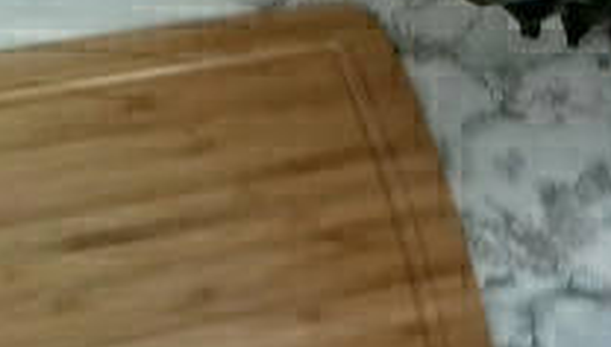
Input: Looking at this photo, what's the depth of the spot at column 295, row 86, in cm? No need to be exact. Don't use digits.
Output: thirty-eight centimetres
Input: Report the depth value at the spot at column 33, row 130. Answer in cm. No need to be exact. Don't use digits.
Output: thirty-seven centimetres
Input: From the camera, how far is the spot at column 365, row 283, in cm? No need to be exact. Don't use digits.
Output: thirty-five centimetres
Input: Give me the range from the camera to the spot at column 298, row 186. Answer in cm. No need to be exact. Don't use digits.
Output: thirty-six centimetres
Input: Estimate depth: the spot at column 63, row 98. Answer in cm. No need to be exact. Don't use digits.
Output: thirty-seven centimetres
